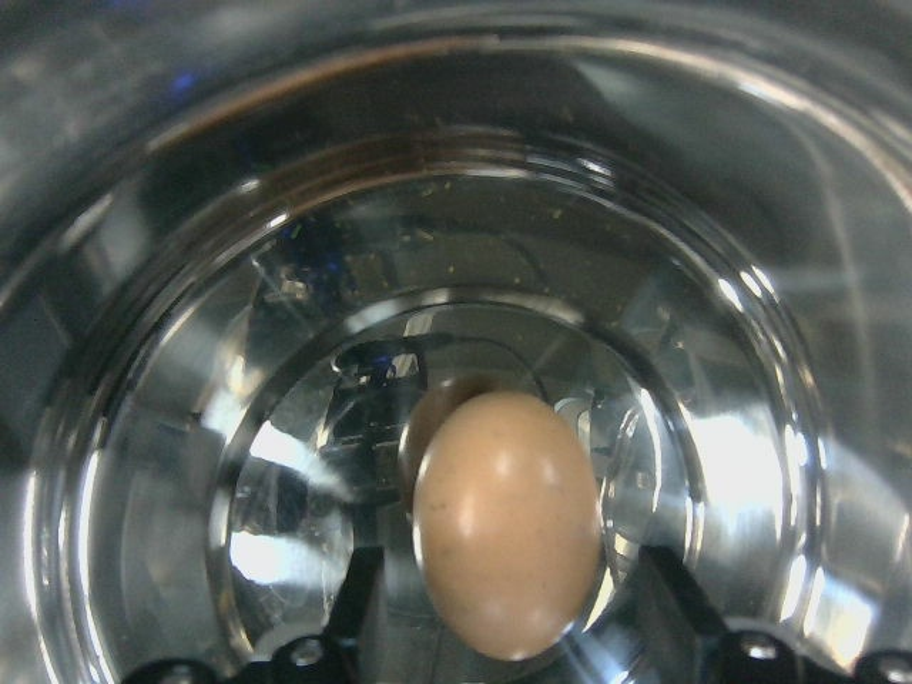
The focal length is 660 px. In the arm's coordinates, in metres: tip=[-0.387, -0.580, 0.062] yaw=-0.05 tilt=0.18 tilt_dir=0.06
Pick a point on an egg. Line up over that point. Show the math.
Egg: at (508, 520)
Where the gripper would land: (510, 580)
Gap right in the picture ≈ -0.006 m
Gap up in the picture ≈ 0.023 m
Picture right, in the arm's axes = (cos(yaw), sin(yaw)) = (cos(-0.05), sin(-0.05)) = (0.999, -0.050)
Picture up, in the arm's axes = (-sin(yaw), cos(yaw)) = (0.050, 0.999)
Move = gap right × picture right + gap up × picture up = -0.006 × (0.999, -0.050) + 0.023 × (0.050, 0.999) = (-0.005, 0.023) m
Goal = tip + move = (-0.387, -0.580) + (-0.005, 0.023) = (-0.392, -0.557) m
Distance to move = √((-0.005)² + 0.023²) = 0.024 m
Already lined up (within 0.02 m)? 0.024 ≥ 0.02, so no
